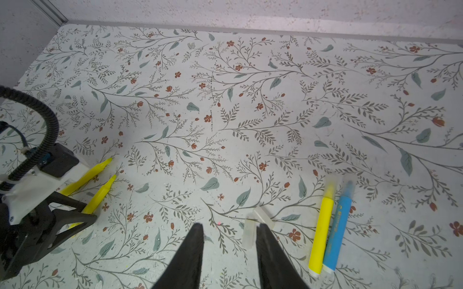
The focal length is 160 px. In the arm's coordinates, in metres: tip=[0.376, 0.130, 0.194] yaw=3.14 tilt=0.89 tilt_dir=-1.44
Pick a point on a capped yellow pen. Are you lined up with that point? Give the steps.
Capped yellow pen: at (322, 230)
Spot straight below the gripper: (249, 224)
Gap right in the image ~ 0.104 m
Gap up in the image ~ -0.007 m
Image right, in the arm's axes = (cos(yaw), sin(yaw)) = (cos(3.14), sin(3.14)) = (-1.000, 0.002)
Image up, in the arm's axes = (-sin(yaw), cos(yaw)) = (-0.002, -1.000)
Move = gap right * image right + gap up * image up = 0.104 * (-1.000, 0.002) + (-0.007) * (-0.002, -1.000) = (-0.104, 0.007) m
Target = tip + move = (0.376, 0.130) + (-0.104, 0.007) = (0.272, 0.137) m
Distance to move = sqrt((-0.104)**2 + 0.007**2) = 0.104 m
Lined up (within 0.02 m)? 0.104 >= 0.02, so no
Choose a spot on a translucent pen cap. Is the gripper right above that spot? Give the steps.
Translucent pen cap: at (249, 233)
Spot straight below the gripper: (249, 224)
Gap right in the image ~ 0.000 m
Gap up in the image ~ -0.013 m
Image right, in the arm's axes = (cos(yaw), sin(yaw)) = (cos(3.14), sin(3.14)) = (-1.000, 0.002)
Image up, in the arm's axes = (-sin(yaw), cos(yaw)) = (-0.002, -1.000)
Move = gap right * image right + gap up * image up = 0.000 * (-1.000, 0.002) + (-0.013) * (-0.002, -1.000) = (0.000, 0.013) m
Target = tip + move = (0.376, 0.130) + (0.000, 0.013) = (0.376, 0.143) m
Distance to move = sqrt(0.000**2 + 0.013**2) = 0.013 m
Lined up (within 0.02 m)? 0.013 < 0.02, so yes
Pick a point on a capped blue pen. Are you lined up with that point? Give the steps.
Capped blue pen: at (337, 230)
Spot straight below the gripper: (249, 224)
Gap right in the image ~ 0.124 m
Gap up in the image ~ -0.007 m
Image right, in the arm's axes = (cos(yaw), sin(yaw)) = (cos(3.14), sin(3.14)) = (-1.000, 0.002)
Image up, in the arm's axes = (-sin(yaw), cos(yaw)) = (-0.002, -1.000)
Move = gap right * image right + gap up * image up = 0.124 * (-1.000, 0.002) + (-0.007) * (-0.002, -1.000) = (-0.124, 0.007) m
Target = tip + move = (0.376, 0.130) + (-0.124, 0.007) = (0.252, 0.137) m
Distance to move = sqrt((-0.124)**2 + 0.007**2) = 0.124 m
Lined up (within 0.02 m)? 0.124 >= 0.02, so no
